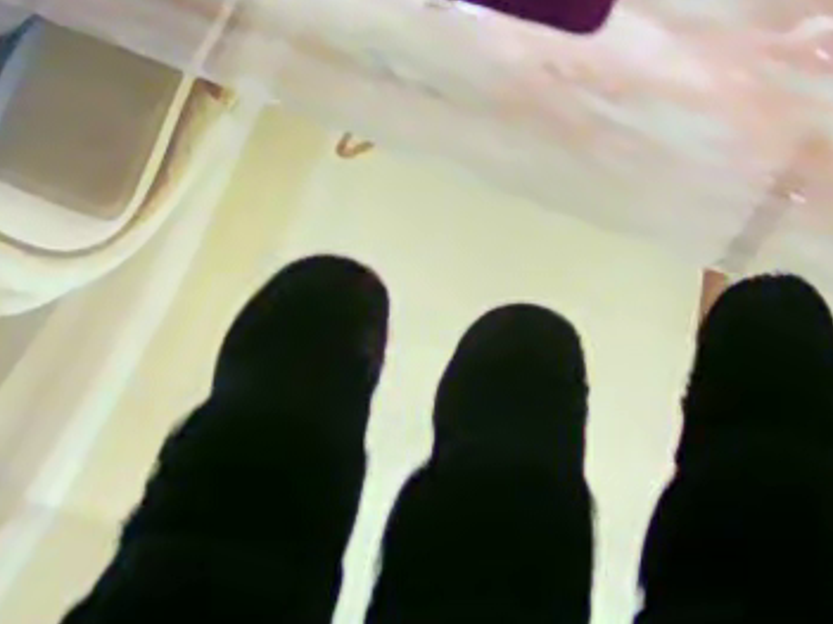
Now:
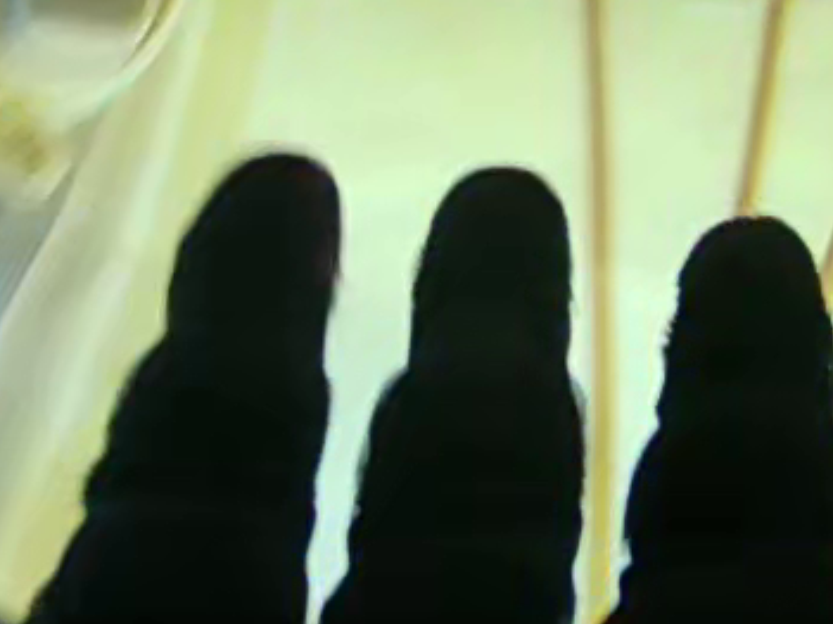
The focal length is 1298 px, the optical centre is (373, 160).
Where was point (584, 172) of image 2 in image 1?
hidden
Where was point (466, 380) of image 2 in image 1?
on the gripper
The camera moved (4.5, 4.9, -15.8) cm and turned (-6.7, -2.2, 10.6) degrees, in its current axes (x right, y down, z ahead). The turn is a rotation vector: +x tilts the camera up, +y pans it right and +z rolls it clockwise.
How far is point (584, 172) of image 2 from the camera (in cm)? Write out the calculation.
Same point in image 1: hidden, so can't triangulate
Depth ≈ 66.1 cm
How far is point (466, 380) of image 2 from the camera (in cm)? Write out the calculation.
Same point in image 1: it moves with the camera, so can't triangulate
Depth ≈ 11.0 cm
